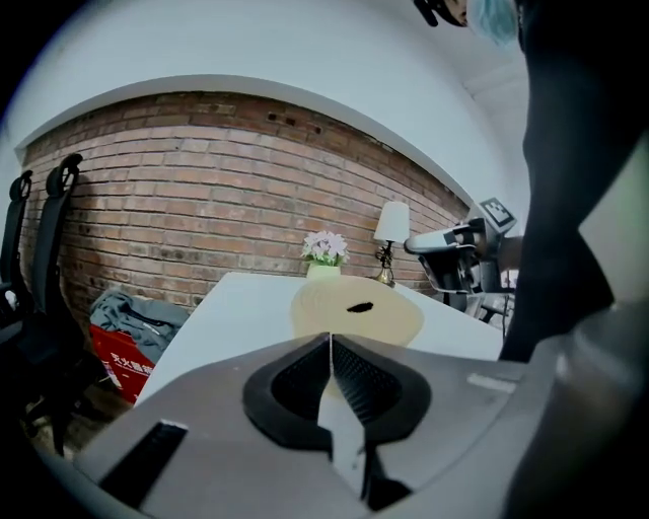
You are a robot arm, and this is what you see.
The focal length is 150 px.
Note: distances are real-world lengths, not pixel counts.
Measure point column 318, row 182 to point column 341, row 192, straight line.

105 millimeters

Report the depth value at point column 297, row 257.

615 millimeters

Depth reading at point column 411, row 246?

217 millimeters

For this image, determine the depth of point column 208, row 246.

480 millimeters

